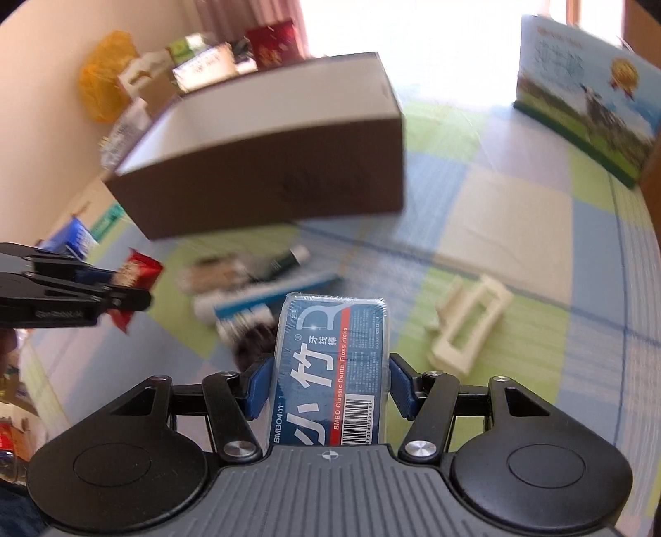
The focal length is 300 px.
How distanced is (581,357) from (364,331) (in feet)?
0.730

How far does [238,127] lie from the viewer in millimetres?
484

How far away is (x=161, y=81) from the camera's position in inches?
34.47

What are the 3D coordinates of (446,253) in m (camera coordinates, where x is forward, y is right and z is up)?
(0.289, 0.115, 0.033)

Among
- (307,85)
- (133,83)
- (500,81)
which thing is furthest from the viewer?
(133,83)

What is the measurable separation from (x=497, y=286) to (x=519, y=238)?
92mm

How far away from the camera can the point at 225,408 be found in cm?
7.5

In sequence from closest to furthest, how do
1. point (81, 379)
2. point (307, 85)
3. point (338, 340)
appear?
point (338, 340) < point (81, 379) < point (307, 85)

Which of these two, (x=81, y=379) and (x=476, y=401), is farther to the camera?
(x=81, y=379)

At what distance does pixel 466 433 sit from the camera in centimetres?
19.3

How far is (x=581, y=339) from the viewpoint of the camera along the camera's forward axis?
0.689 feet

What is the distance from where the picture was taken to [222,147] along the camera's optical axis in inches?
10.13

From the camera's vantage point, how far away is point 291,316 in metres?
0.145

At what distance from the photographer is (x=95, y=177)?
1.303m

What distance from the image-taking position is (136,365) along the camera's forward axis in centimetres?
27.5

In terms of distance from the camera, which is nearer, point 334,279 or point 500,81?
point 334,279

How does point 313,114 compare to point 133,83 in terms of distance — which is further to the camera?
point 133,83

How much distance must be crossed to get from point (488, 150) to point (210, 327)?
1.388ft

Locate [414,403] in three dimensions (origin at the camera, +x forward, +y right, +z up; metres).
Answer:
(0.094, 0.028, -0.039)

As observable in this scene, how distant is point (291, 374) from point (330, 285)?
16.9 centimetres

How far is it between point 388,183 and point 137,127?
3.820 ft

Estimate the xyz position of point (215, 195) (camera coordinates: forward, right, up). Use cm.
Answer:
(31.0, -12.5, 9.9)

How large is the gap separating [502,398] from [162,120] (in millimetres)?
532
